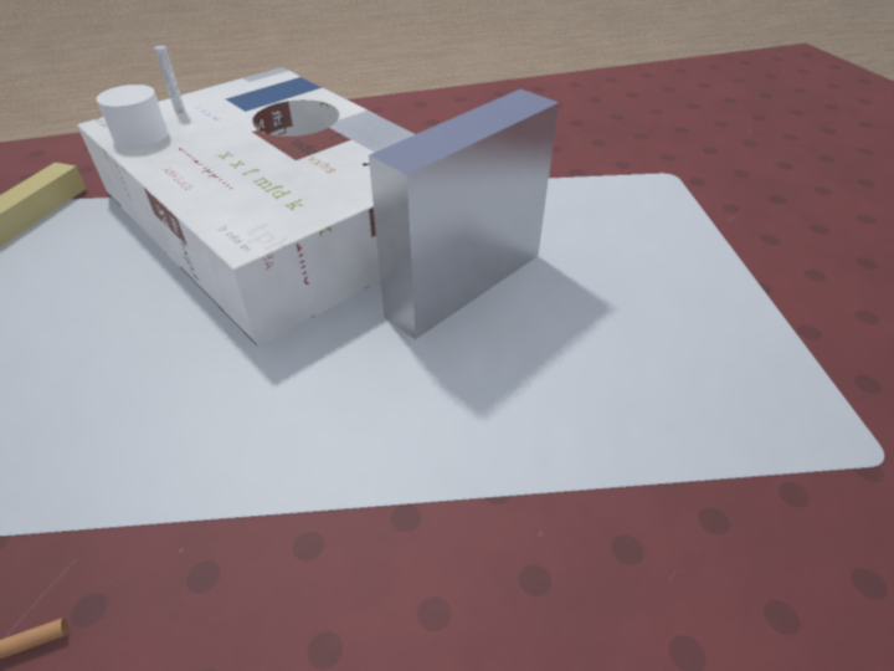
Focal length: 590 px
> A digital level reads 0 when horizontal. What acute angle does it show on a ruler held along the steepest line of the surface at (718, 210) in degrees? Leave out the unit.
0
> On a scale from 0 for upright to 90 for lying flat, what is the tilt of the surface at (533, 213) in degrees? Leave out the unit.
0
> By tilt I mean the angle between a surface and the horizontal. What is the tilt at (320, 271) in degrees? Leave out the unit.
90
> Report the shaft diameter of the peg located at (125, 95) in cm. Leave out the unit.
3
